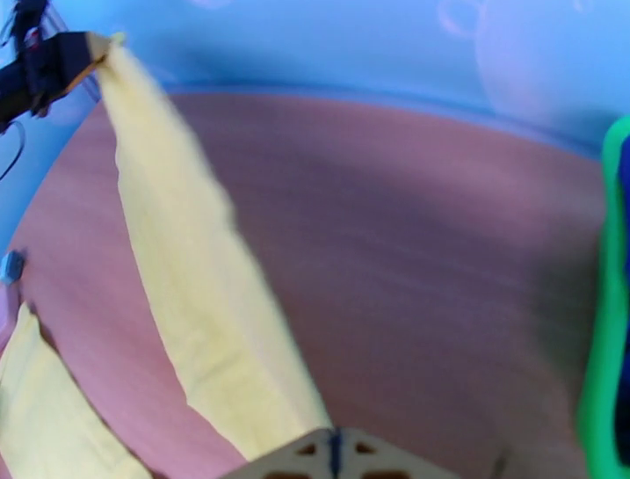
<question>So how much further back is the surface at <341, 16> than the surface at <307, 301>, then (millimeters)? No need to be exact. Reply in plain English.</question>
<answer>Behind the surface at <307, 301>, at a greater camera distance, sits the surface at <341, 16>, by 47 mm.</answer>
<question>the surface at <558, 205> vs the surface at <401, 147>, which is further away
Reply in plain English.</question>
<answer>Between the surface at <558, 205> and the surface at <401, 147>, the one lying at greater depth is the surface at <401, 147>.</answer>
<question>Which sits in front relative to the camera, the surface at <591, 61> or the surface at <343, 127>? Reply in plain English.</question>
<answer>Checking the surface at <591, 61> against the surface at <343, 127>, the one with less depth is the surface at <591, 61>.</answer>
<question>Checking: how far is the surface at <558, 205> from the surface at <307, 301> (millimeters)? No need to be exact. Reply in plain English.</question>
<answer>The surface at <558, 205> and the surface at <307, 301> are 220 mm apart.</answer>
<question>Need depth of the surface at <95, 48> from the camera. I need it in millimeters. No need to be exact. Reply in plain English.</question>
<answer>The surface at <95, 48> lies at roughly 269 mm from the camera.</answer>
